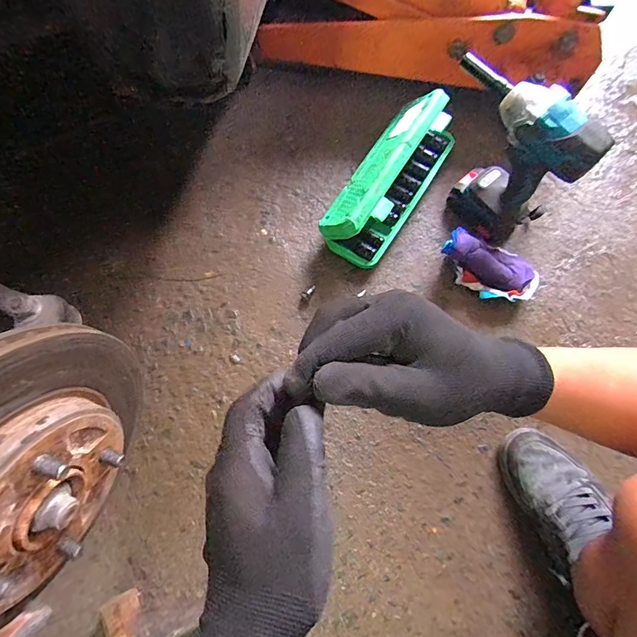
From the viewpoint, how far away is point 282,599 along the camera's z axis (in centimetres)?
18.5

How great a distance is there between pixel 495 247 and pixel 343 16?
455mm

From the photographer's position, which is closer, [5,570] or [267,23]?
[5,570]

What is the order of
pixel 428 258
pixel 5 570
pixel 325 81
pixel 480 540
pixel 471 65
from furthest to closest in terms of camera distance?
pixel 325 81 > pixel 428 258 > pixel 480 540 > pixel 471 65 > pixel 5 570

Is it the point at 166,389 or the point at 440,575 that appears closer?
the point at 440,575

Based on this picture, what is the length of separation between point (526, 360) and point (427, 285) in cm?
39.8

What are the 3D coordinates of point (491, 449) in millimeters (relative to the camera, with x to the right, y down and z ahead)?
(252, 190, 576)

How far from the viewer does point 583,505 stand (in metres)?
0.497

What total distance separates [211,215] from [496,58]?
1.746 ft

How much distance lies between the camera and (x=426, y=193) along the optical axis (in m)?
0.673

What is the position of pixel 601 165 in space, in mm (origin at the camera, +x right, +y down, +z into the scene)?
(491, -265, 685)

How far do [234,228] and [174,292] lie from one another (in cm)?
14.8

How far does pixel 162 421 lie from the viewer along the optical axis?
60.3 centimetres

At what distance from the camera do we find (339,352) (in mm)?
231

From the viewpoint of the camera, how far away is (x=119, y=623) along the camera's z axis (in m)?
0.499

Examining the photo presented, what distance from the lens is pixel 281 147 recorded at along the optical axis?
0.709 metres

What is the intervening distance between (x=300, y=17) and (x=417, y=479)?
76.4cm

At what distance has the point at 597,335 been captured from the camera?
0.615m

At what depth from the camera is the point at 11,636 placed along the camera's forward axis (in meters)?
0.268

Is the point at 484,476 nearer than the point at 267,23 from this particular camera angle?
Yes

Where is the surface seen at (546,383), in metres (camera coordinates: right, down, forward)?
(0.143, 0.041, 0.248)

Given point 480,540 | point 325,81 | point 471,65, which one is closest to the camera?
point 471,65

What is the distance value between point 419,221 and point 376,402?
51.1cm
